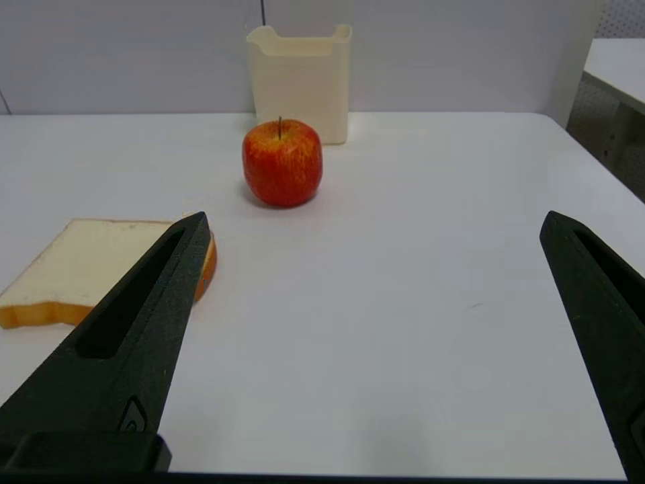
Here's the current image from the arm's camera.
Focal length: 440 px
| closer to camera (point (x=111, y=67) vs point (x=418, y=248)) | point (x=418, y=248) |
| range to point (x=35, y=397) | 7 cm |
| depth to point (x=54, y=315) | 30 cm |
